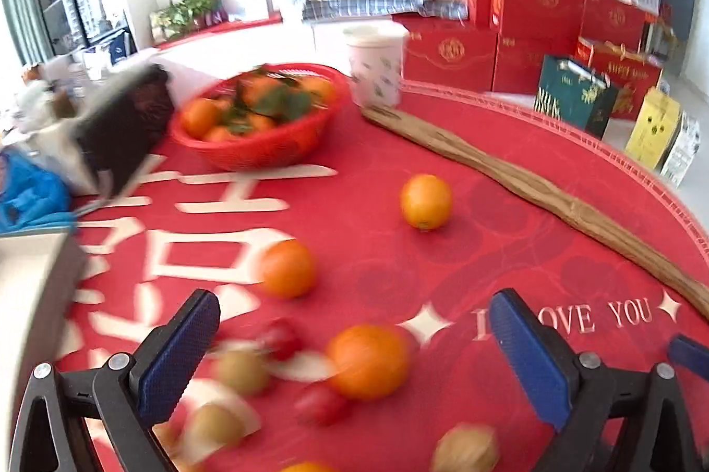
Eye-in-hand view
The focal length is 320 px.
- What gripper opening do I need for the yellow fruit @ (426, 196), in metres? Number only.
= 0.034
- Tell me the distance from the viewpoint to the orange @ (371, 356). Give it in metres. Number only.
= 0.127
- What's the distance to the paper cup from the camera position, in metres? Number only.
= 0.285
